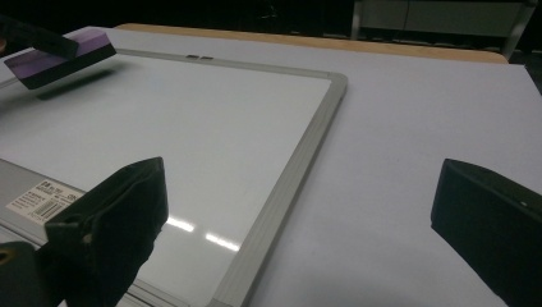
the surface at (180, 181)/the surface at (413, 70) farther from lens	the surface at (413, 70)
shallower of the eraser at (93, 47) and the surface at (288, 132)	the surface at (288, 132)
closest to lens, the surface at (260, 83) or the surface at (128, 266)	the surface at (128, 266)
